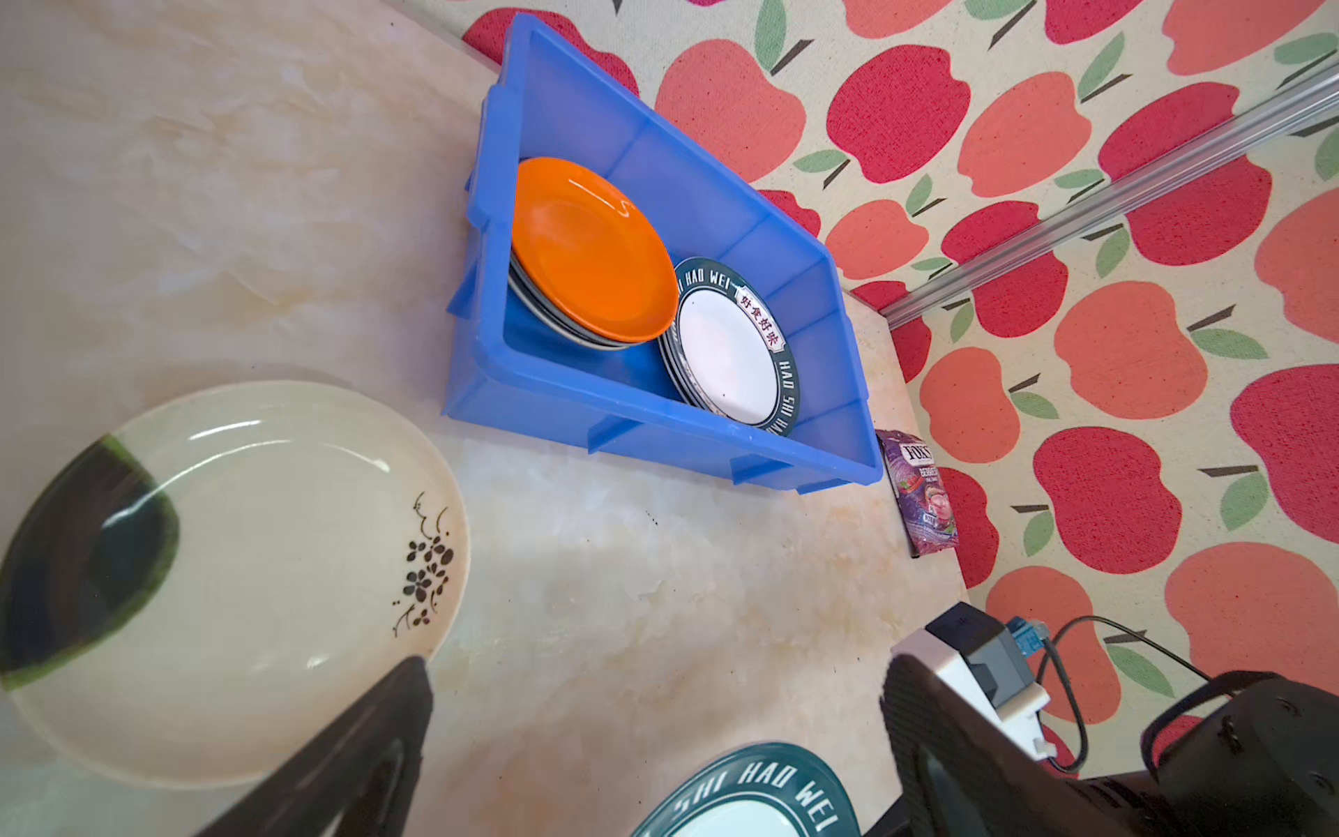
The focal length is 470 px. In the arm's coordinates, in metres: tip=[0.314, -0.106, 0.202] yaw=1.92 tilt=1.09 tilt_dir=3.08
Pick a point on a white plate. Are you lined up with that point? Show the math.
White plate: at (211, 602)
Going straight down, the gripper lands at: (411, 677)
Gap right in the picture ≈ -0.082 m
Gap up in the picture ≈ 0.026 m
Picture right, in the arm's axes = (cos(yaw), sin(yaw)) = (cos(1.92), sin(1.92)) = (-0.342, 0.940)
Picture up, in the arm's axes = (-sin(yaw), cos(yaw)) = (-0.940, -0.342)
Move = gap right × picture right + gap up × picture up = -0.082 × (-0.342, 0.940) + 0.026 × (-0.940, -0.342) = (0.004, -0.086) m
Goal = tip + move = (0.314, -0.106) + (0.004, -0.086) = (0.318, -0.192) m
Distance to move = √(0.004² + (-0.086)²) = 0.086 m
Lined up (within 0.02 m)? 0.086 ≥ 0.02, so no
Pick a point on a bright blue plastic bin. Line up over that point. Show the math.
Bright blue plastic bin: at (532, 385)
Going straight down, the gripper lands at: (411, 677)
Gap right in the picture ≈ 0.006 m
Gap up in the picture ≈ 0.112 m
Picture right, in the arm's axes = (cos(yaw), sin(yaw)) = (cos(1.92), sin(1.92)) = (-0.342, 0.940)
Picture up, in the arm's axes = (-sin(yaw), cos(yaw)) = (-0.940, -0.342)
Move = gap right × picture right + gap up × picture up = 0.006 × (-0.342, 0.940) + 0.112 × (-0.940, -0.342) = (-0.107, -0.033) m
Goal = tip + move = (0.314, -0.106) + (-0.107, -0.033) = (0.207, -0.139) m
Distance to move = √((-0.107)² + (-0.033)²) = 0.112 m
Lined up before moving (within 0.02 m)? 0.112 ≥ 0.02, so no
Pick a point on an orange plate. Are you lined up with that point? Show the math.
Orange plate: at (588, 245)
Going straight down, the gripper lands at: (411, 677)
Gap right in the picture ≈ 0.061 m
Gap up in the picture ≈ 0.280 m
Picture right, in the arm's axes = (cos(yaw), sin(yaw)) = (cos(1.92), sin(1.92)) = (-0.342, 0.940)
Picture up, in the arm's axes = (-sin(yaw), cos(yaw)) = (-0.940, -0.342)
Move = gap right × picture right + gap up × picture up = 0.061 × (-0.342, 0.940) + 0.280 × (-0.940, -0.342) = (-0.284, -0.038) m
Goal = tip + move = (0.314, -0.106) + (-0.284, -0.038) = (0.030, -0.144) m
Distance to move = √((-0.284)² + (-0.038)²) = 0.287 m
Lined up (within 0.02 m)? 0.287 ≥ 0.02, so no
